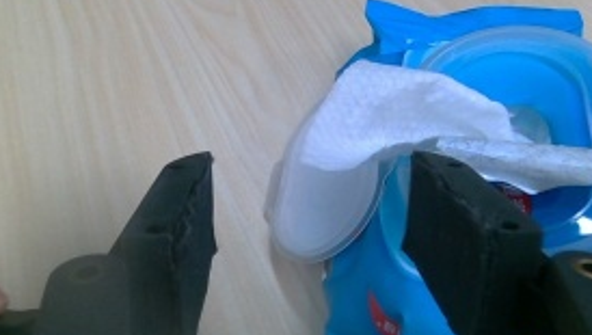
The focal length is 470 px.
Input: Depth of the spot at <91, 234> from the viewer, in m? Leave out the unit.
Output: 0.230
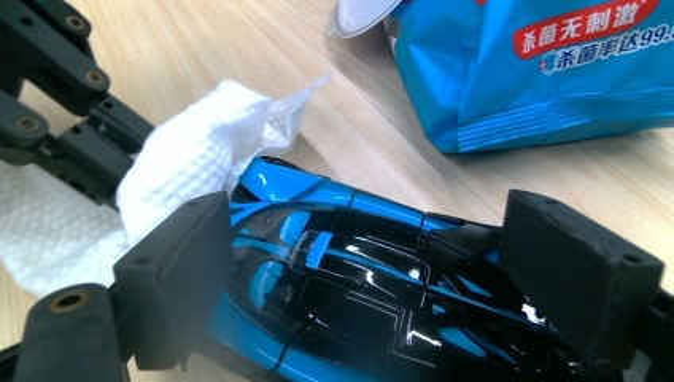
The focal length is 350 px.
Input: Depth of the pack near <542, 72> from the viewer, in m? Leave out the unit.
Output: 0.125
